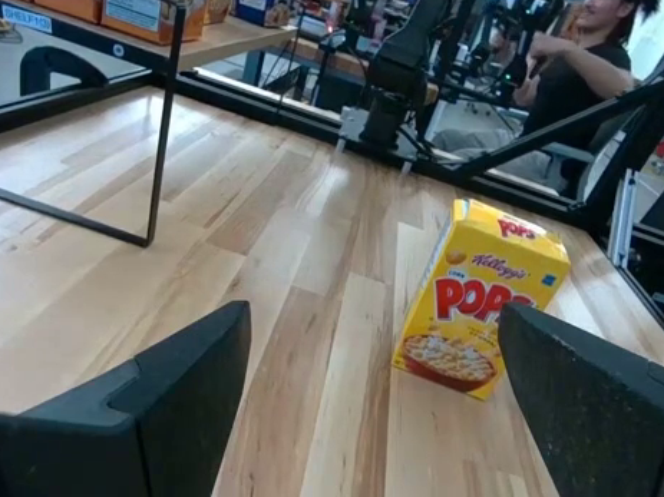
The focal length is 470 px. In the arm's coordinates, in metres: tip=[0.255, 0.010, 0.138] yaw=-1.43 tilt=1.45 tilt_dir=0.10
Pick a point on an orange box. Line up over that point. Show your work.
Orange box: pixel (69, 3)
Going straight down, the gripper lands: below the image
Offset right in the image ≈ -0.199 m
Offset up in the image ≈ 0.251 m
Image right, in the arm's axes = (cos(yaw), sin(yaw)) = (cos(-1.43), sin(-1.43)) = (0.140, -0.990)
Image up, in the arm's axes = (-sin(yaw), cos(yaw)) = (0.990, 0.140)
Move = offset right × image right + offset up × image up = -0.199 × (0.140, -0.990) + 0.251 × (0.990, 0.140) = (0.221, 0.232) m
Target = tip + move = (0.255, 0.010) + (0.221, 0.232) = (0.476, 0.242) m
Distance to move = √(0.221² + 0.232²) = 0.320 m
Lined up to begin with (within 0.02 m)? 0.320 ≥ 0.02, so no
